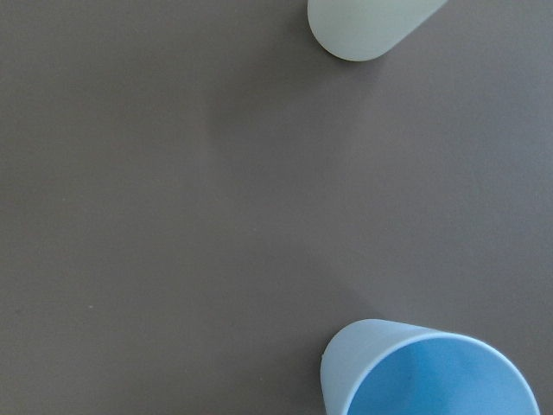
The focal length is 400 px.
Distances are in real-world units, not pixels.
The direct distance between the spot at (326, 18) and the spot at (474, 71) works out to 4.2 in.
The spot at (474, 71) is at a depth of 9.6 in.
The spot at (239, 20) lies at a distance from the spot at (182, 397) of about 8.4 in.
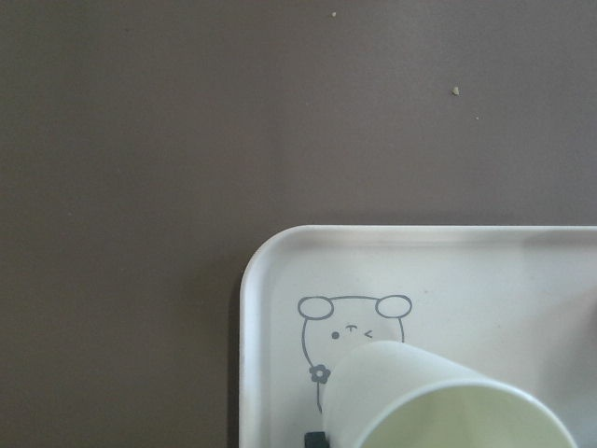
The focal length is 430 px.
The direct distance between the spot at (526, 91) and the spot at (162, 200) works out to 8.3 in.
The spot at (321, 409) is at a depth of 8.6 in.
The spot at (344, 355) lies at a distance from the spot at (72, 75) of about 7.9 in.
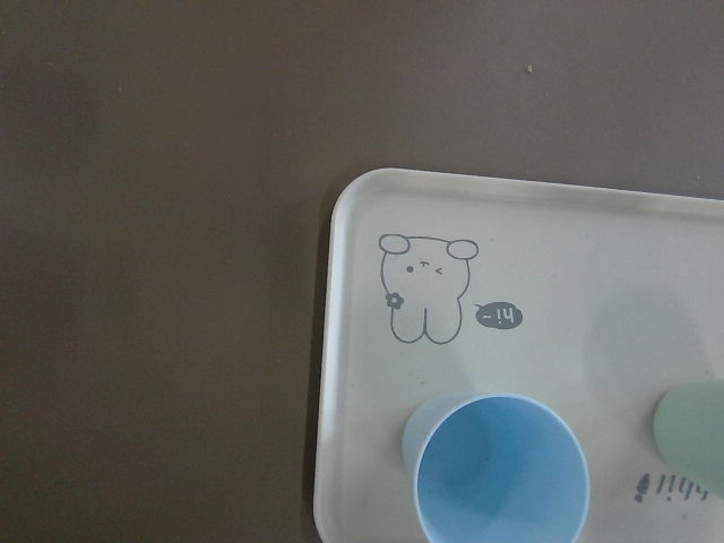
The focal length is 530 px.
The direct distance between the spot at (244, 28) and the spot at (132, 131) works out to 3.6 in.
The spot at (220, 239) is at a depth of 11.9 in.
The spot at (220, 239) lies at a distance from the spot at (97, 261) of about 2.7 in.
